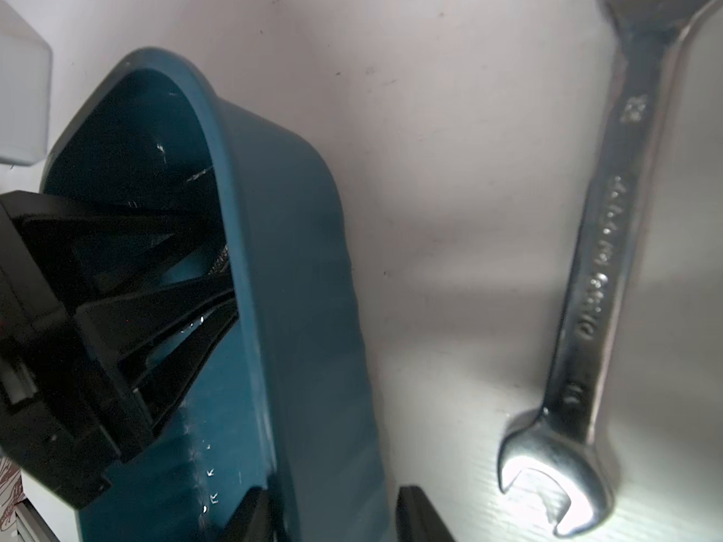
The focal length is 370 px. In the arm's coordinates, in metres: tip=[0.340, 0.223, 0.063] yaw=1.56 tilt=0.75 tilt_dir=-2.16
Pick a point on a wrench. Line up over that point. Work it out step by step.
Wrench: pixel (655, 12)
Spot straight below the gripper: (331, 505)
Gap right in the image ≈ 0.058 m
Gap up in the image ≈ 0.113 m
Image right, in the arm's axes = (cos(yaw), sin(yaw)) = (cos(1.56), sin(1.56)) = (0.011, 1.000)
Image up, in the arm's axes = (-sin(yaw), cos(yaw)) = (-1.000, 0.011)
Move = gap right * image right + gap up * image up = 0.058 * (0.011, 1.000) + 0.113 * (-1.000, 0.011) = (-0.112, 0.059) m
New position = tip + move = (0.340, 0.223) + (-0.112, 0.059) = (0.228, 0.282) m
Distance to move = sqrt((-0.112)^2 + 0.059^2) = 0.127 m
Lined up before moving (within 0.02 m)? 0.127 >= 0.02, so no
